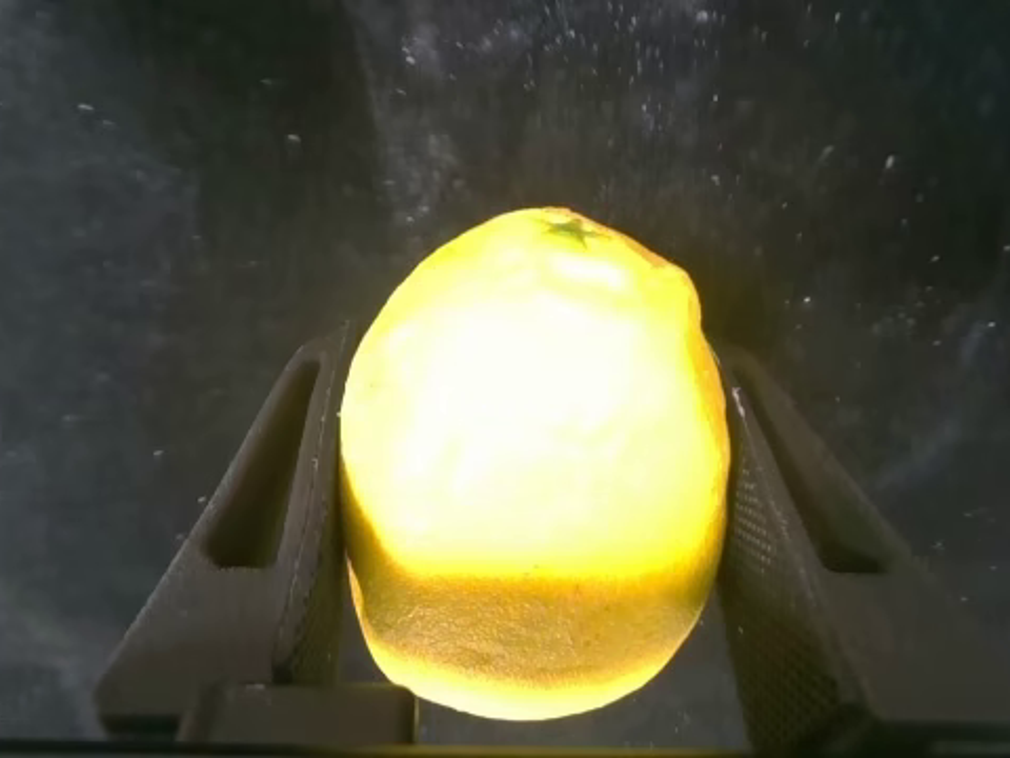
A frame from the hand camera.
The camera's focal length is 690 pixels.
What is the true length of the lemon, not its size in pixels (cm)? A rough figure will do. Write numbers in words.
Answer: Eight centimetres.
Is the lemon small enough across to fit a 10 centimetres opening? (yes/no)
Answer: Yes.
